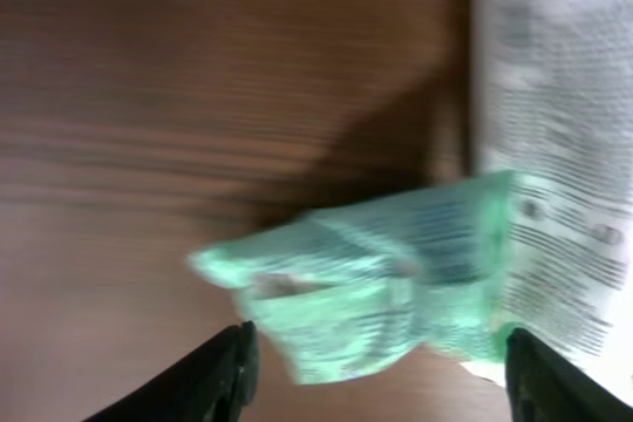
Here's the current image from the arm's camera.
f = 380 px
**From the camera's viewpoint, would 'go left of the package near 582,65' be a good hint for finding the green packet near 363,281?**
Yes

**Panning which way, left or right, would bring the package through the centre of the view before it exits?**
Right

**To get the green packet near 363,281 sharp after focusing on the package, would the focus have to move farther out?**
Yes

